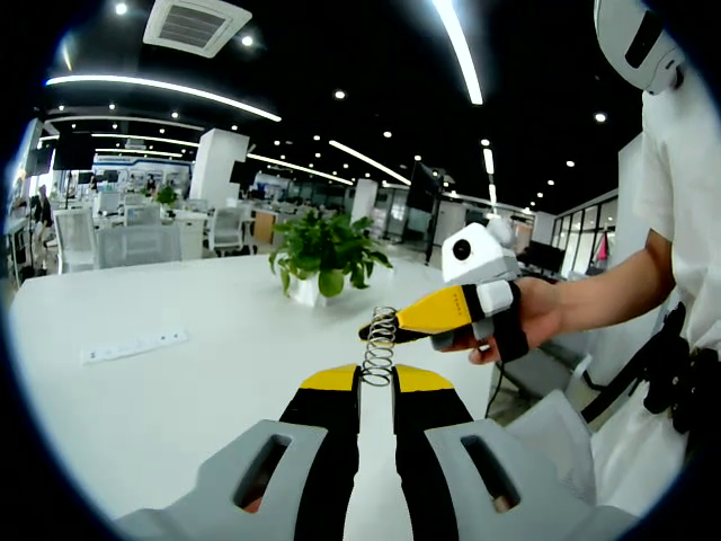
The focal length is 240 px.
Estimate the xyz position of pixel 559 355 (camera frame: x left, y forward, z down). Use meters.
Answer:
(-1.286, 1.170, 0.617)

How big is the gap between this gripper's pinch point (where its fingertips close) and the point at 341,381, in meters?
0.031

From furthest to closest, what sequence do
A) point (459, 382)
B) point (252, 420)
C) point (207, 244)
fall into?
1. point (207, 244)
2. point (459, 382)
3. point (252, 420)

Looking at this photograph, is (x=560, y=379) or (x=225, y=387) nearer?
(x=225, y=387)

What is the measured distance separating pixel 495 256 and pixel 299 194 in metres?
5.964

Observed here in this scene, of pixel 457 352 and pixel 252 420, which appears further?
pixel 457 352

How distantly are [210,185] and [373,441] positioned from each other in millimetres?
5803

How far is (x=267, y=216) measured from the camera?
4.299m

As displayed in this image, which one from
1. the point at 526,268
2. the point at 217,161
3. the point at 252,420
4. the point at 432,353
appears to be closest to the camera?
the point at 252,420

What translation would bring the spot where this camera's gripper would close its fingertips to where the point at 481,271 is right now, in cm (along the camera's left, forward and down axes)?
(-10.5, 10.2, -5.3)

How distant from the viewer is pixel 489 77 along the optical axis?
175.1 centimetres

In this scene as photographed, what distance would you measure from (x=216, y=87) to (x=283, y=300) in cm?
408.3

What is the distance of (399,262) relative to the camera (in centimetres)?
179.1

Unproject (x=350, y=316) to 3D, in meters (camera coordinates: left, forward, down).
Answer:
(0.062, 0.726, 0.157)

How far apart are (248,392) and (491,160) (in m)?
5.171

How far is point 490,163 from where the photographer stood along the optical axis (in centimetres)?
425.4

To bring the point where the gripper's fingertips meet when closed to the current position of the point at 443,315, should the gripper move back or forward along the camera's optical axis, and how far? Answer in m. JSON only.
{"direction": "forward", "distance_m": 0.022}

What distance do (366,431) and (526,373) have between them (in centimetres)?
118.8

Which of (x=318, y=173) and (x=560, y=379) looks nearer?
(x=560, y=379)

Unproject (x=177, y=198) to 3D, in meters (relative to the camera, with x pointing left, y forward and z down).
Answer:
(2.653, 2.386, -0.908)

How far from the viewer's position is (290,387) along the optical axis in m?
0.371

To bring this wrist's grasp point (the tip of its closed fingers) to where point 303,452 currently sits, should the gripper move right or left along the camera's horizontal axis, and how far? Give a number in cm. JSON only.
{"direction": "left", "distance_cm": 2.2}

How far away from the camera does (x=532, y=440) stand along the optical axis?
7.93 inches

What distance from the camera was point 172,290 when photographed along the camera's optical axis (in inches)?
22.15

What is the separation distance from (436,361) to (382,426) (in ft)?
0.886

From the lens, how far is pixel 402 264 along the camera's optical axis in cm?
170.9

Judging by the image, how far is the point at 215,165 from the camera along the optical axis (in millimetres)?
4280
